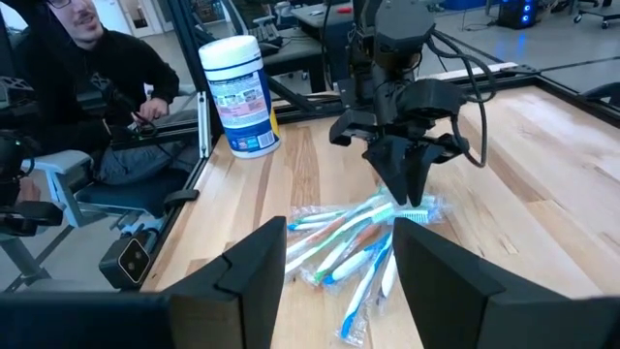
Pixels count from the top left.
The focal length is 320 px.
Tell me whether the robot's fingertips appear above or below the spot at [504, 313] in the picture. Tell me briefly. The robot's fingertips appear above the spot at [504, 313] in the picture.
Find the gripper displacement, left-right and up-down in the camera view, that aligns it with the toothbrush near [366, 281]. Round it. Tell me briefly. Go 2in to the right and 7in down.
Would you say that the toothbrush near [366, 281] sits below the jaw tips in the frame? Yes.
